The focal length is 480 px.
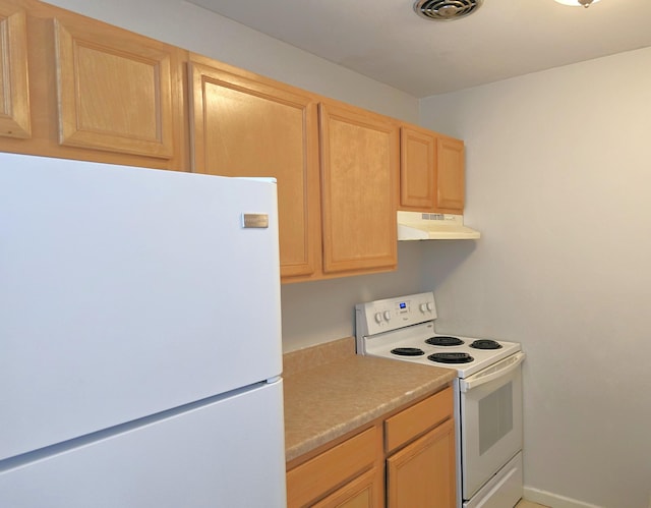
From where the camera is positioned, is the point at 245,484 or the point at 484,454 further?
the point at 484,454

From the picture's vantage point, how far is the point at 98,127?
1213mm

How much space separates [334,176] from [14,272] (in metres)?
1.40

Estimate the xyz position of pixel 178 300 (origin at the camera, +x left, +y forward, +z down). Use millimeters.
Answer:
(276, 904, 88)

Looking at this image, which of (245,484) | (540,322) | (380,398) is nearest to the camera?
(245,484)

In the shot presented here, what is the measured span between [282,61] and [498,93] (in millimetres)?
1338

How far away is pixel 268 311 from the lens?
108 centimetres

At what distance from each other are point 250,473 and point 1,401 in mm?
523

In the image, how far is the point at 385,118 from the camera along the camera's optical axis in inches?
88.3

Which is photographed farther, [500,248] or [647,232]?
[500,248]

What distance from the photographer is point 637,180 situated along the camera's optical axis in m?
2.39

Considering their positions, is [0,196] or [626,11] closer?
[0,196]

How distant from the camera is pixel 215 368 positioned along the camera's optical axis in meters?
0.97

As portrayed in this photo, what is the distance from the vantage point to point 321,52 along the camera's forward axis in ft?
7.70

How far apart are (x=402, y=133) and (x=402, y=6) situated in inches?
24.3

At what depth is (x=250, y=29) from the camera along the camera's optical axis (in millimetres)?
2074

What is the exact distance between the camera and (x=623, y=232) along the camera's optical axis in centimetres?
244

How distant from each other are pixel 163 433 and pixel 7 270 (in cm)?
39

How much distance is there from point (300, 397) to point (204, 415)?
3.37 feet

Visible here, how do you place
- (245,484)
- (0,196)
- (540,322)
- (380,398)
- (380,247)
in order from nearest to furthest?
1. (0,196)
2. (245,484)
3. (380,398)
4. (380,247)
5. (540,322)

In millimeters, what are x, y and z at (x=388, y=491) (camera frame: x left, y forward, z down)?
(-241, 1858, 914)

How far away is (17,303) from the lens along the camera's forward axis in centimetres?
70

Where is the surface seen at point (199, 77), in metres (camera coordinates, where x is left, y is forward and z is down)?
(0.38, 1.47, -0.54)
